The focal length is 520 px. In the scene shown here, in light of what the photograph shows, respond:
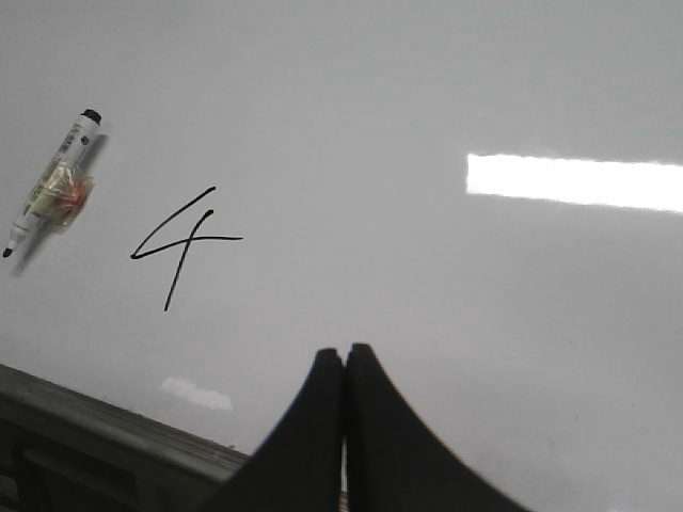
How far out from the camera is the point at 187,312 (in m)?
0.357

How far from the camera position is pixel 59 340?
0.382 meters

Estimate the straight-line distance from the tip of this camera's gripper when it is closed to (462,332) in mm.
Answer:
188

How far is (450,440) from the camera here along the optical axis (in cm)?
27.7

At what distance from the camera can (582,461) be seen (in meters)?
0.255

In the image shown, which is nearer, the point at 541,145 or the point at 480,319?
the point at 480,319

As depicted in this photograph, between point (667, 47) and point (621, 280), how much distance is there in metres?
0.143

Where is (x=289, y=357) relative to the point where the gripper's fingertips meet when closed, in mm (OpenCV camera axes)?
(-35, 38, 204)

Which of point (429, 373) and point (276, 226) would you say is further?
point (276, 226)

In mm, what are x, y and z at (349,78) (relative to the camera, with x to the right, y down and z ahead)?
(3, -121, 379)

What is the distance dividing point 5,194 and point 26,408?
187 mm

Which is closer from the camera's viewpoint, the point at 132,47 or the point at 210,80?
the point at 210,80

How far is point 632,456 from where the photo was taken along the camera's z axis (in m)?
0.249

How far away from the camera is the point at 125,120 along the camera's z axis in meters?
0.435

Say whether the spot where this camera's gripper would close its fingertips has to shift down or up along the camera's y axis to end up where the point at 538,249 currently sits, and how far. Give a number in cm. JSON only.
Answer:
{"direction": "up", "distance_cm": 2.9}

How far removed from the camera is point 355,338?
31.2cm

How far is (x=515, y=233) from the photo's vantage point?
0.302 m

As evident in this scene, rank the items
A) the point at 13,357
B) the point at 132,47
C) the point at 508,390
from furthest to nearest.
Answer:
1. the point at 132,47
2. the point at 13,357
3. the point at 508,390

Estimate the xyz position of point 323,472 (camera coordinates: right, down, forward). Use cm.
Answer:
(-0.3, 3.0, 6.9)

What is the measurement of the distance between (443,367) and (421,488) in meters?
0.232

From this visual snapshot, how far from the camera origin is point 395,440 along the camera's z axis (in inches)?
3.04

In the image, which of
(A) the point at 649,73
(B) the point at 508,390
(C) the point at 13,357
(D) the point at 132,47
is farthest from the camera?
(D) the point at 132,47

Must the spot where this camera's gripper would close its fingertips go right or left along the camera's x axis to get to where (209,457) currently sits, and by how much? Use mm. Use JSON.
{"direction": "left", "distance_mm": 81}

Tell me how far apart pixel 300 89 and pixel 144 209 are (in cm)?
14.9

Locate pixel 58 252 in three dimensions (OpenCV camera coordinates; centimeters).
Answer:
(-22.4, 0.6, 41.1)

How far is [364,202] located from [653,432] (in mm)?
200

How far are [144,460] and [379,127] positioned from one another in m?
0.261
